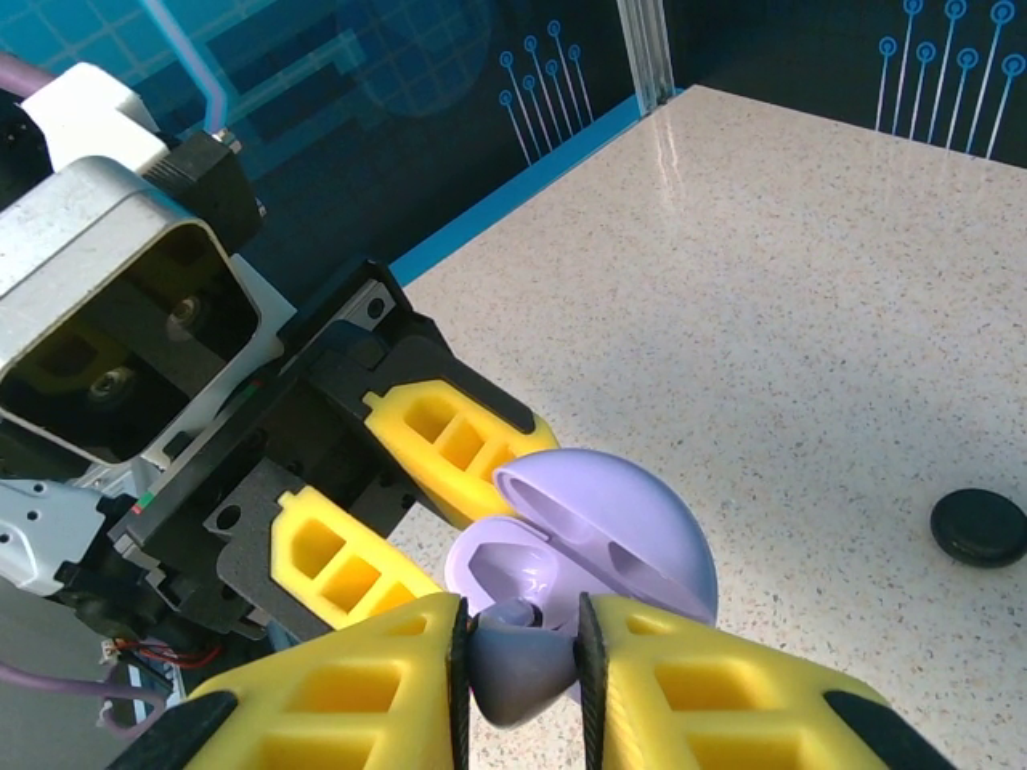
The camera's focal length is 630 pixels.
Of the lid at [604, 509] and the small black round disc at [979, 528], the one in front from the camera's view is the lid.
